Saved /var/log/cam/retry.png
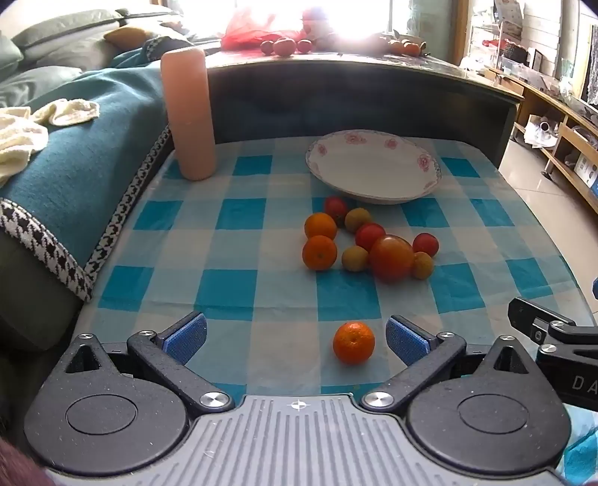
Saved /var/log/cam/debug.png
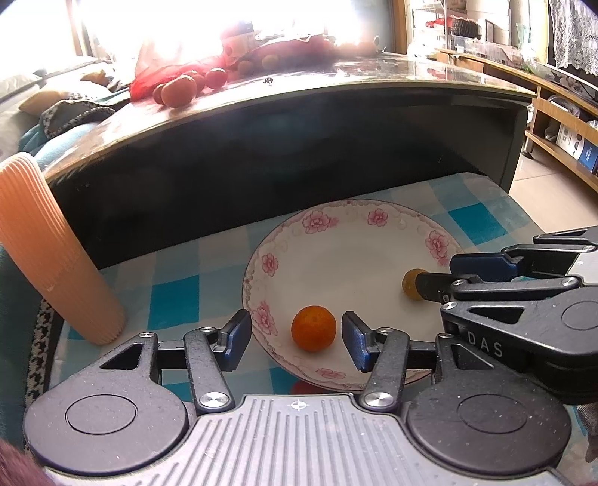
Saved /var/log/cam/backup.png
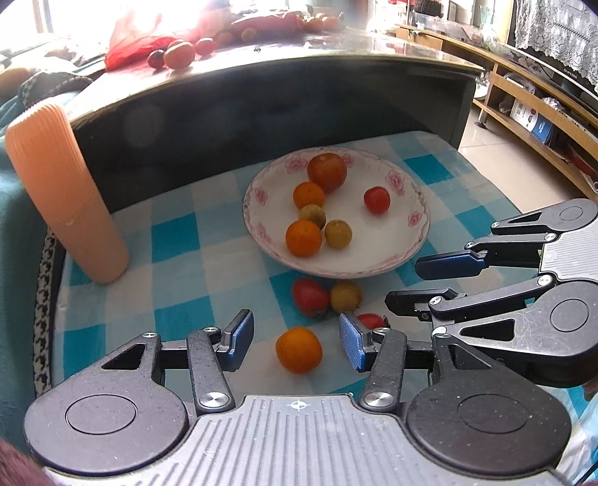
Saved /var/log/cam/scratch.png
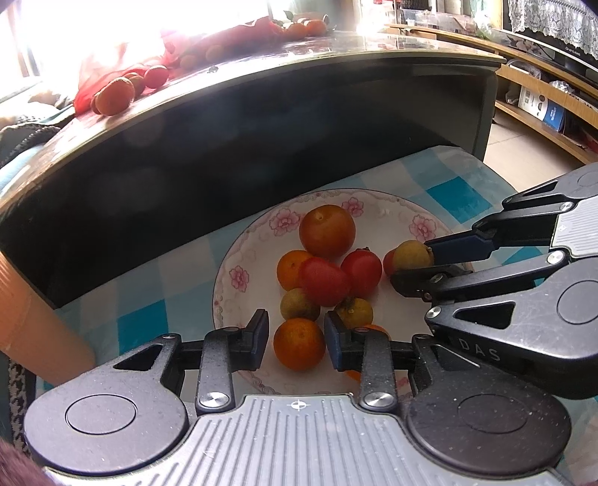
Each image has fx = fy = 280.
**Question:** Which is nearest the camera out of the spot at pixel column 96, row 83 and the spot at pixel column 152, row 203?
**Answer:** spot at pixel column 152, row 203

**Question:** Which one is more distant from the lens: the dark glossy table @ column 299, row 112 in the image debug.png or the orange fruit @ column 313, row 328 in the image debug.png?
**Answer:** dark glossy table

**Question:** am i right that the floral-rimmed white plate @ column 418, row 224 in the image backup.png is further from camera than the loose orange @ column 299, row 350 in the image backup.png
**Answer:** Yes

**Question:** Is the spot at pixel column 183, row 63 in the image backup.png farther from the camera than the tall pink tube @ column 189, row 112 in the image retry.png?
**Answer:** No

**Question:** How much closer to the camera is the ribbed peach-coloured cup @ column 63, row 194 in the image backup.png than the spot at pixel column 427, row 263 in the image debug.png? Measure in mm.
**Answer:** 71

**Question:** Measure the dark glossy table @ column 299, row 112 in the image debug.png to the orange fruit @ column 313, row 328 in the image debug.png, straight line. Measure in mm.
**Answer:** 177

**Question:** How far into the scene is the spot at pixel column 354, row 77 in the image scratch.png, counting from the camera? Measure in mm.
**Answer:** 201

